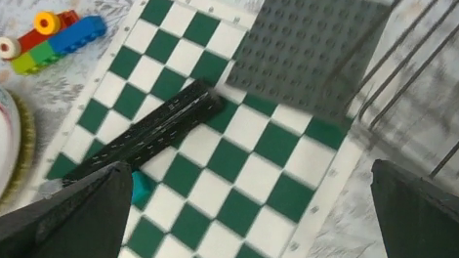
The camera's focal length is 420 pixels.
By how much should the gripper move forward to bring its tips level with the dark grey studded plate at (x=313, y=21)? 26.0cm
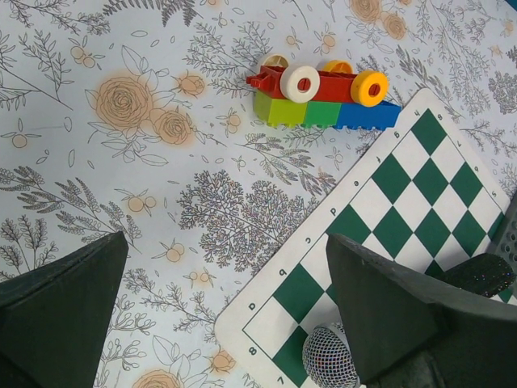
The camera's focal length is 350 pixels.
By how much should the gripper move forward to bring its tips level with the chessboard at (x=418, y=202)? 13.9cm
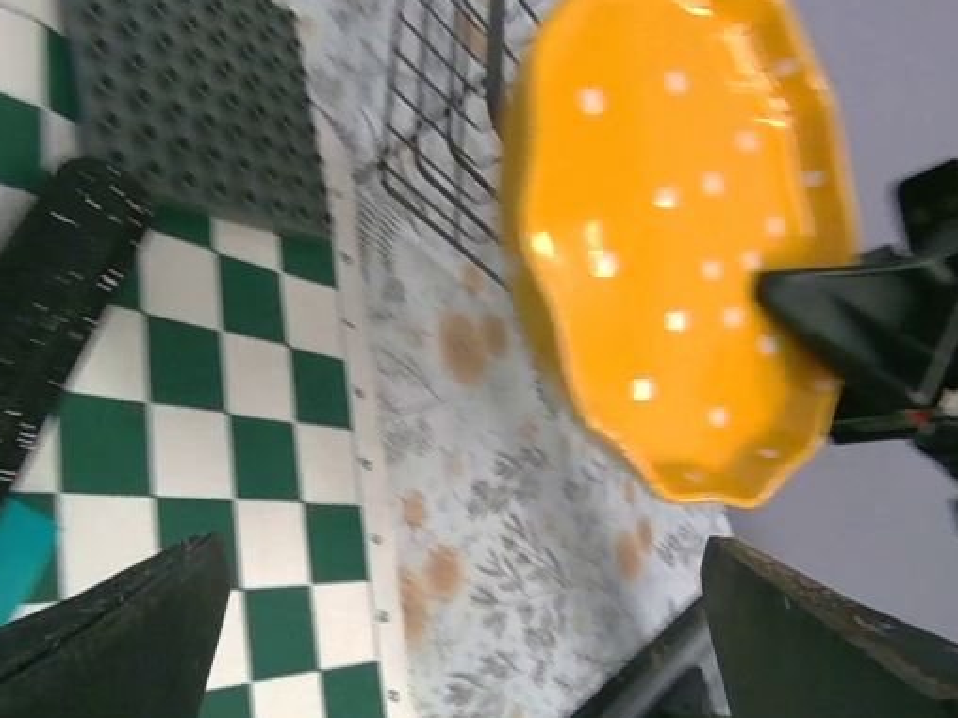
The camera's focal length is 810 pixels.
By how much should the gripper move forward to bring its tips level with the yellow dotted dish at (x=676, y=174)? 17.4cm
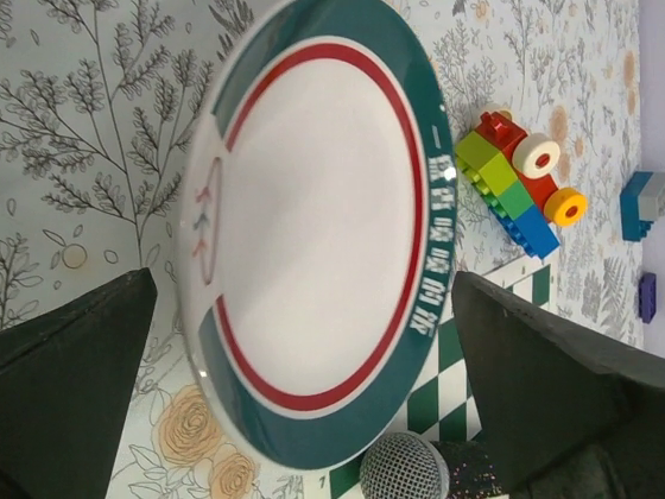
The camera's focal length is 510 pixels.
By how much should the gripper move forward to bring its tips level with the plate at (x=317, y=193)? 8.1cm
